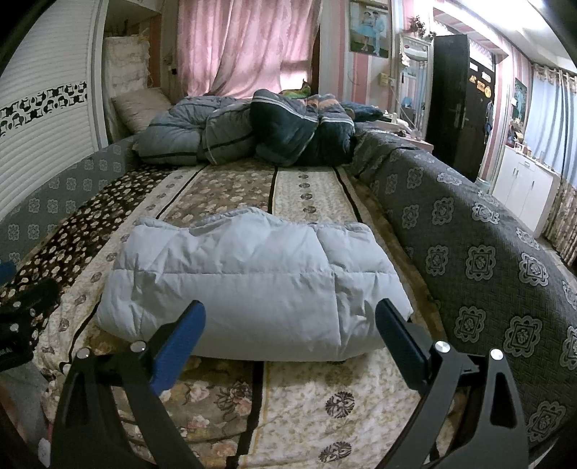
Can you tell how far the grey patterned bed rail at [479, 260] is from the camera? Approx. 0.31 m
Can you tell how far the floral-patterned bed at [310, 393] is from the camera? Approx. 0.29 m
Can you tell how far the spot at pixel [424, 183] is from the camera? Approx. 0.52 m
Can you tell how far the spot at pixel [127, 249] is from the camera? Approx. 0.35 m
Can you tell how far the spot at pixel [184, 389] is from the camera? Approx. 0.27 m
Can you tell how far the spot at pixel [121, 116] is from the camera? Approx. 1.18 m
